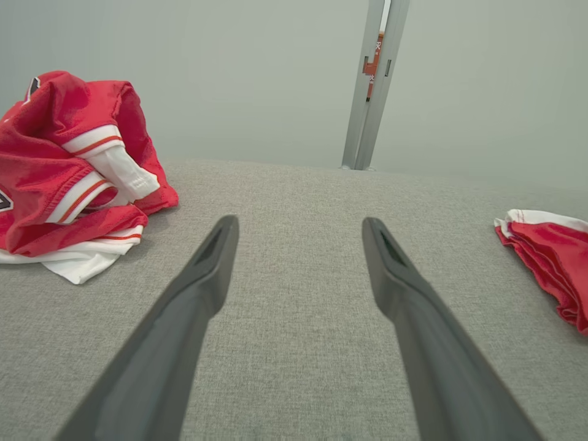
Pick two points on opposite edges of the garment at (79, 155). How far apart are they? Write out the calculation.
Actual size ≈ 17.2 cm
Edge pixels: (54, 271), (96, 82)
Size in pixels = sqrt((96 - 54)^2 + (271 - 82)^2) = 194 px
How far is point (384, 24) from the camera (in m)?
0.625
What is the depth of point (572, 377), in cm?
19.6
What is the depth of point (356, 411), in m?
0.175
